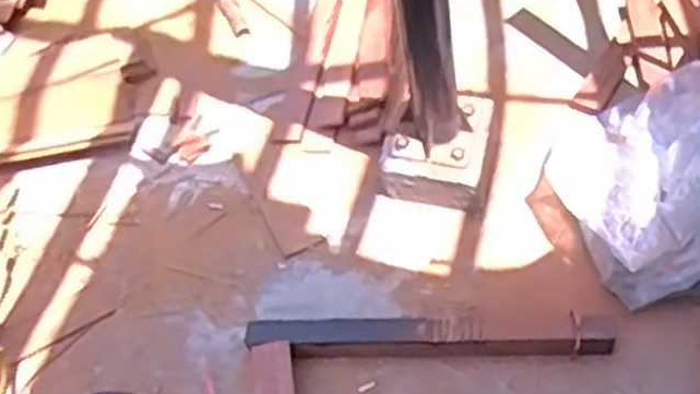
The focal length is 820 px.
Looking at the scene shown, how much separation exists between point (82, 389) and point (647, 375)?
0.978 metres

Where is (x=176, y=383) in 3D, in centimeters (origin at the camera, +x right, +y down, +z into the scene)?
(-29.5, 32.9, 148.9)

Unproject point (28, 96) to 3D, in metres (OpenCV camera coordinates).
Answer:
(-0.628, -0.193, 1.839)

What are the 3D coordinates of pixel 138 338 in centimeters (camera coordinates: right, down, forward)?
(-37.2, 26.0, 156.1)

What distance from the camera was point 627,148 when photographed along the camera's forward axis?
4.753 ft

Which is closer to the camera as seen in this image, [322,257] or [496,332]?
[496,332]

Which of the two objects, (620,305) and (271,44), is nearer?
(620,305)

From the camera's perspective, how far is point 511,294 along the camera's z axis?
147.0cm

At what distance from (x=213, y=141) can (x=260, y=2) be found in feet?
1.323

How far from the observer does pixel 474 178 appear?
152.2 cm

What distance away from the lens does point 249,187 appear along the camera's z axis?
5.605ft

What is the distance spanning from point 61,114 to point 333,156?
0.552 m

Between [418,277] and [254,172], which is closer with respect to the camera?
[418,277]

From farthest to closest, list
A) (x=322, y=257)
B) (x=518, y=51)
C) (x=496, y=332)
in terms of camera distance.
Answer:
1. (x=518, y=51)
2. (x=322, y=257)
3. (x=496, y=332)

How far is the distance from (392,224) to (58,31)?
0.900m

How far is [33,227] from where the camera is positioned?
1.709 meters

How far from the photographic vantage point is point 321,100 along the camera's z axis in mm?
1779

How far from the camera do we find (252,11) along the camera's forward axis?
1.992 metres

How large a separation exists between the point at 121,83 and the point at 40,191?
0.283 meters

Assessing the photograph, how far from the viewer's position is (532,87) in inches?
68.83

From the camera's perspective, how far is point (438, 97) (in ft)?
4.842

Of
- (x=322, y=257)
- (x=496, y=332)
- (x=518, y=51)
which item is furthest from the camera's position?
(x=518, y=51)

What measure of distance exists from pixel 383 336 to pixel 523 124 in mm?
555
